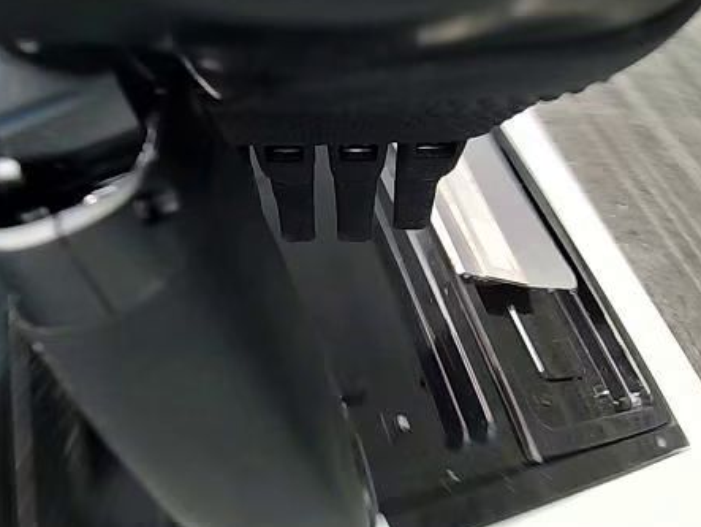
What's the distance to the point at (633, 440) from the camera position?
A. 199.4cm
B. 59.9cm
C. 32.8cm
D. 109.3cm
C
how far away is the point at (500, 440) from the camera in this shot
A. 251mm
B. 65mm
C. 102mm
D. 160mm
A
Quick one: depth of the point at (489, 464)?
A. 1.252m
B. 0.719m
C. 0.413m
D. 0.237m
D
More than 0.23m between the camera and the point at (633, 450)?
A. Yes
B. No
A
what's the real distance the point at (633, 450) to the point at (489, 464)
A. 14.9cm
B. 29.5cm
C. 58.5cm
A
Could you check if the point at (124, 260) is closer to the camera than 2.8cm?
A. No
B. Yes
A
